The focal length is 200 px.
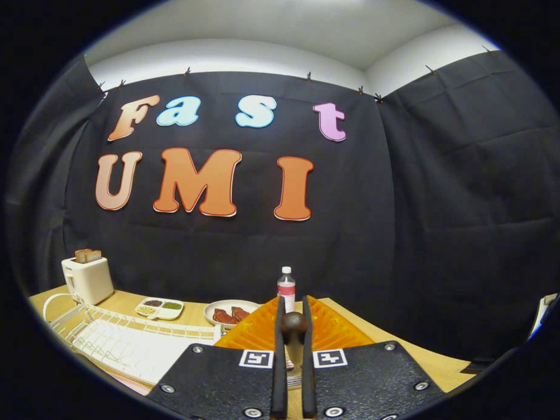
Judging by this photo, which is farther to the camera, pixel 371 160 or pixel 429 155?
pixel 371 160

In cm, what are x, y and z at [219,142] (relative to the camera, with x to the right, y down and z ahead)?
(-26.0, -33.1, 78.3)

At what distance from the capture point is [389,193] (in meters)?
0.858

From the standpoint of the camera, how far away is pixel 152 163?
708 mm

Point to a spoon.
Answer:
(294, 324)

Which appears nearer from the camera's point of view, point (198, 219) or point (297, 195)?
point (198, 219)

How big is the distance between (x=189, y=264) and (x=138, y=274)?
25.6cm

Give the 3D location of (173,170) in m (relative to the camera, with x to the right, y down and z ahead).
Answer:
(-0.435, -0.185, 0.723)

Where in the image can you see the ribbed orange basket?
(253, 335)

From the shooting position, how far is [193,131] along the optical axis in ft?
2.512

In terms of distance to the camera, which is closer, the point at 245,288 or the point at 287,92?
the point at 245,288

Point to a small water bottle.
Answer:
(286,288)

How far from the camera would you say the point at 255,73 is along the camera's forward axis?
0.890 m

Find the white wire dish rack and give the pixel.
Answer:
(128, 341)

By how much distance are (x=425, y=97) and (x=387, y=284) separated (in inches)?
43.40

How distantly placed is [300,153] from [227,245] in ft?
1.782

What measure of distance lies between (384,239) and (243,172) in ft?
2.330

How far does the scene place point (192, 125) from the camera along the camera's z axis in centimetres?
77.0

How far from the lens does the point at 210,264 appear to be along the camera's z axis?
0.698 metres

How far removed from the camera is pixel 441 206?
62.3cm

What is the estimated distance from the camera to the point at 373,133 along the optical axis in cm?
92.1

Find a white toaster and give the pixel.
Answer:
(88, 278)
